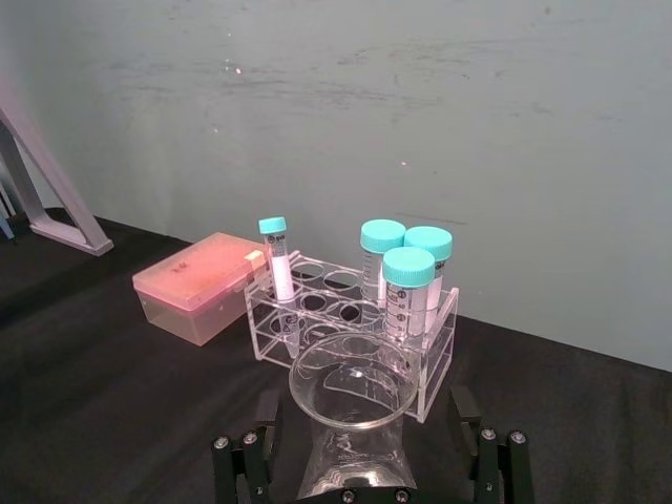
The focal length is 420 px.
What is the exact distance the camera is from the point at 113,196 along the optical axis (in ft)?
3.714

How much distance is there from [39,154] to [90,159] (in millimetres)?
696

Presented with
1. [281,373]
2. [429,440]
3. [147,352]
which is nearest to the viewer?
[429,440]

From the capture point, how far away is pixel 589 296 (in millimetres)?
616

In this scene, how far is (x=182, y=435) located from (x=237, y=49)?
65.1cm

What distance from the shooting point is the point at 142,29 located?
0.814 m

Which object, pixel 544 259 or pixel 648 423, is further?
pixel 544 259

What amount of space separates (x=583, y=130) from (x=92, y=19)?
0.962 metres

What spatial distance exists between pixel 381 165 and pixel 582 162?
0.952 ft

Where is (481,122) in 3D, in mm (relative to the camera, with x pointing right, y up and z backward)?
(207, 185, -583)

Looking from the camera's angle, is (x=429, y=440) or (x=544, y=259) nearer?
(x=429, y=440)

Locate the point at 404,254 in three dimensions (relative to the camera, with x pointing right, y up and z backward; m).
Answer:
(0.046, -0.001, -0.275)

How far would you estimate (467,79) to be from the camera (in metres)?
0.567

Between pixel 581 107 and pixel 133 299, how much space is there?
0.588 metres

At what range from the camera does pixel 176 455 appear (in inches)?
11.46

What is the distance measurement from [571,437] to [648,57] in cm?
43.7

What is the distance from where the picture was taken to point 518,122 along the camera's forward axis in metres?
0.559

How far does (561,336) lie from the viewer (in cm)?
66.7

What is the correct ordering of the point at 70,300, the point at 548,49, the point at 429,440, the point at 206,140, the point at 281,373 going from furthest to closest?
the point at 206,140 > the point at 548,49 > the point at 70,300 > the point at 281,373 > the point at 429,440

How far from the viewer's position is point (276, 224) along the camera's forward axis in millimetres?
328

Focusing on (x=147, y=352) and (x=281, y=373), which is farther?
(x=147, y=352)

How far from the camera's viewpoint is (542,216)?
0.599 metres

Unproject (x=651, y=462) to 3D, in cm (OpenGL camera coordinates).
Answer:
(21.1, -14.0, -27.4)
